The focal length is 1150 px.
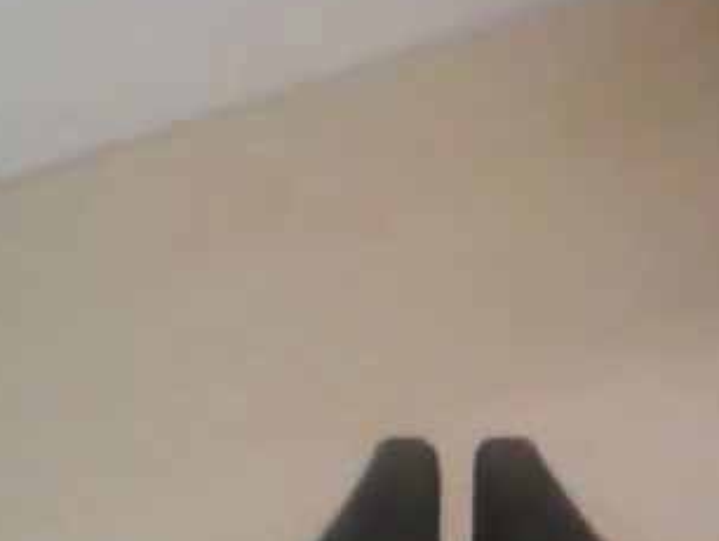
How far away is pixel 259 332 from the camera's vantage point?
20.05 inches

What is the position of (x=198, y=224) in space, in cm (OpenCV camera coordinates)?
(-7.6, -2.2, 56.0)

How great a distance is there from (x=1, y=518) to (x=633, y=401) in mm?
267

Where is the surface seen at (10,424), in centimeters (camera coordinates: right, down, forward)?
(-15.2, 6.8, 53.0)

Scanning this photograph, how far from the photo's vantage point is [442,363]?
465 millimetres

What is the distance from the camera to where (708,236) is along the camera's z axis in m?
0.453

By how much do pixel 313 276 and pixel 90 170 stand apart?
15.4 cm

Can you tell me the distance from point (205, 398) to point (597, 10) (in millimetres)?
259

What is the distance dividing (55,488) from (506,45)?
28.7cm

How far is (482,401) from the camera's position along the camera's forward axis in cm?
44.8

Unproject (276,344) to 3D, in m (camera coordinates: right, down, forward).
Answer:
(-0.035, 0.032, 0.501)

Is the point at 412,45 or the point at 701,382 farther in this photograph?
the point at 412,45

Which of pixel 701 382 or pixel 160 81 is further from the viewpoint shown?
pixel 160 81

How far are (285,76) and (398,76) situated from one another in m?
0.055

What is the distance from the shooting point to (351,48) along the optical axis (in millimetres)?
558

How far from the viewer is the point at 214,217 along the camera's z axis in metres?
0.560

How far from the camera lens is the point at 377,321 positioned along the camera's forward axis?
490mm

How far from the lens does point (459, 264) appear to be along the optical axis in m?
0.491

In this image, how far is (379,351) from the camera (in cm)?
48.0

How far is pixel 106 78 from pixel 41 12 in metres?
0.045

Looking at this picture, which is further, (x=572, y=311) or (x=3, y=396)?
(x=3, y=396)
